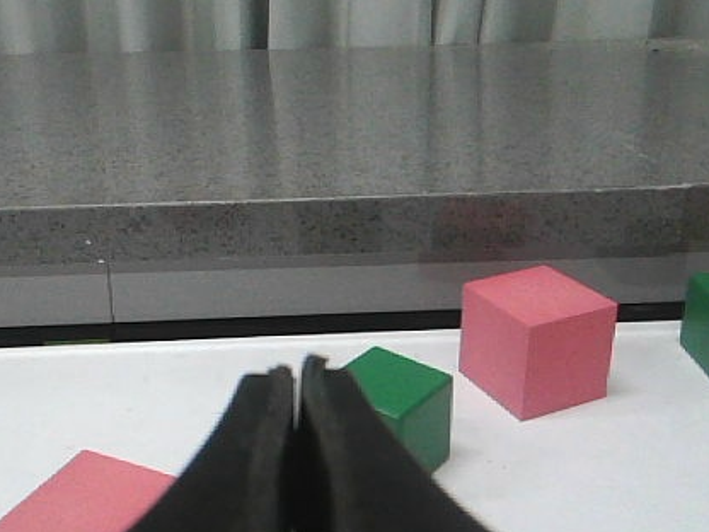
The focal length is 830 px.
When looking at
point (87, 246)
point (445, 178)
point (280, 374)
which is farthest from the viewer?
point (445, 178)

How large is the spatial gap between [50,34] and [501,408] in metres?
0.865

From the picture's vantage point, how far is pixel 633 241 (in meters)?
0.559

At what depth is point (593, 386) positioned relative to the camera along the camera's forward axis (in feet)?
1.606

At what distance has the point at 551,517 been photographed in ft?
1.333

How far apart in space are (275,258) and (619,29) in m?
0.828

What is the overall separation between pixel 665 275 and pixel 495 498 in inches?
9.19

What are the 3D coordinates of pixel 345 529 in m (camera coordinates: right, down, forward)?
(-0.001, 0.024, 0.079)

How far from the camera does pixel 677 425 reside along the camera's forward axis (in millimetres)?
474

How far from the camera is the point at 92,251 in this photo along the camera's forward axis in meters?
0.525

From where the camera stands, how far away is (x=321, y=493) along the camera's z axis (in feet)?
0.313

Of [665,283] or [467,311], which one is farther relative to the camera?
[665,283]

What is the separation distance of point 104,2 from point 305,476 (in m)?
1.105

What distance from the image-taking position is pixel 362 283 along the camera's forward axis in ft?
1.823

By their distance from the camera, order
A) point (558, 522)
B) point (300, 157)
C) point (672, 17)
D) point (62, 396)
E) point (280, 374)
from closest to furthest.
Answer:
point (280, 374) < point (558, 522) < point (62, 396) < point (300, 157) < point (672, 17)

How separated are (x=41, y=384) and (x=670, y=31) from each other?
41.29 inches

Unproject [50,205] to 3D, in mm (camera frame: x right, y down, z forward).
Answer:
(-191, -38, 514)

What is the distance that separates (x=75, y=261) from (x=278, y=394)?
1.466 ft

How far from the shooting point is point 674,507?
16.30 inches

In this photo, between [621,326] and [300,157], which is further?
[300,157]

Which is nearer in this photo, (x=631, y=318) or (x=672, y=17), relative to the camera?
(x=631, y=318)

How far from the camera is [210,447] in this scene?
9.6 centimetres

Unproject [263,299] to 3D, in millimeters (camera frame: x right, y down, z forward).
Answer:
(-61, 22, 556)
